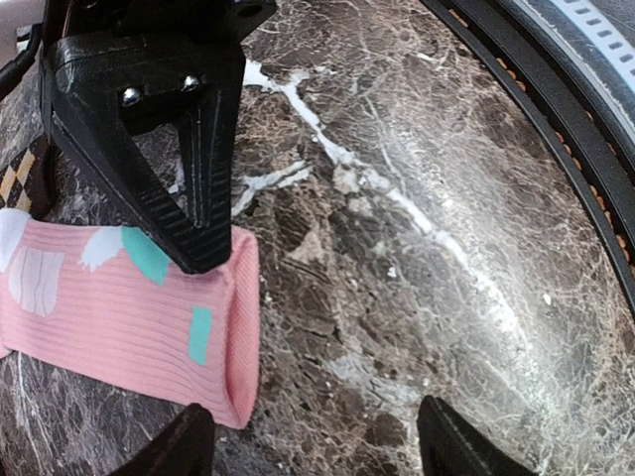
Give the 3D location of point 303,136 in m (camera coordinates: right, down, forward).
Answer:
(-0.003, -0.049, 0.158)

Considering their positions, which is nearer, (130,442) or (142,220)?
(142,220)

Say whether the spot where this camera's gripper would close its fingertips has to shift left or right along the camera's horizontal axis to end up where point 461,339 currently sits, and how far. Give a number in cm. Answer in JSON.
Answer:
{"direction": "right", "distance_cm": 5.9}

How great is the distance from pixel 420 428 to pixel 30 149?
1.014 feet

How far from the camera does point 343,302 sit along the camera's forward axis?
0.451ft

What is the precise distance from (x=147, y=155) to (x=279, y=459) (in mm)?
171

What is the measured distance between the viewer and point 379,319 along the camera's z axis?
133 millimetres

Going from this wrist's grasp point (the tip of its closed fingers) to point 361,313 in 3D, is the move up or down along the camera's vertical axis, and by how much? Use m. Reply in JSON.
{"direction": "up", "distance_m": 0.024}

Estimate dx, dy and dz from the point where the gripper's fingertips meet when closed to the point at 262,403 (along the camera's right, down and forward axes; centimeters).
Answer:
(-2.3, 1.7, 4.2)

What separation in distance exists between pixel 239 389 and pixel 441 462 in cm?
8.0

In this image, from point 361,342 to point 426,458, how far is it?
0.187 ft

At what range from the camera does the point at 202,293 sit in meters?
0.130

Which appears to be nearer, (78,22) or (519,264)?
(78,22)

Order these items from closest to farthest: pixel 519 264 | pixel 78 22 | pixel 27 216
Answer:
pixel 78 22, pixel 519 264, pixel 27 216

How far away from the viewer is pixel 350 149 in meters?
0.151

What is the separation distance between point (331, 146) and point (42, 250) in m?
0.180

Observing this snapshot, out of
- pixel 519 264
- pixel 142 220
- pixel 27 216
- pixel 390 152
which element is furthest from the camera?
pixel 27 216

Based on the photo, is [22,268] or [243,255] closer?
[243,255]

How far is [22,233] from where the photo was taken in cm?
16.8

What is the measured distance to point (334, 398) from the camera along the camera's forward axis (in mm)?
129

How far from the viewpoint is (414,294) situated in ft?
0.435

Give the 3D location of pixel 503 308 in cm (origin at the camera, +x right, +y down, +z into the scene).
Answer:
(8.1, 2.9, 12.4)

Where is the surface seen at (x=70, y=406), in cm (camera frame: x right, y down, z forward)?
(-14.2, 10.0, 15.2)

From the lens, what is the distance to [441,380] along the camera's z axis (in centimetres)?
12.3

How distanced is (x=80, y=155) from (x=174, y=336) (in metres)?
0.082

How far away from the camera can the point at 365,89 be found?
157mm

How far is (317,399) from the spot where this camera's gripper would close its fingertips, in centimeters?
4.0
